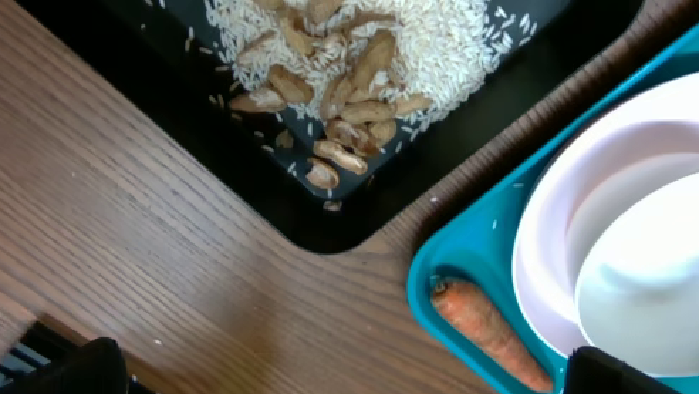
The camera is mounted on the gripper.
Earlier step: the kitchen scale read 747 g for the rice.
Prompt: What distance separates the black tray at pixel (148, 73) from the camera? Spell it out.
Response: Twenty-one centimetres

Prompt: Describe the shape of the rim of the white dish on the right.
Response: The rim of the white dish is round.

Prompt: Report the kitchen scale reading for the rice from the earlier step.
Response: The kitchen scale read 747 g for the rice.

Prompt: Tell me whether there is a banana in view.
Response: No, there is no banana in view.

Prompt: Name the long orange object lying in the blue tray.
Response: A carrot.

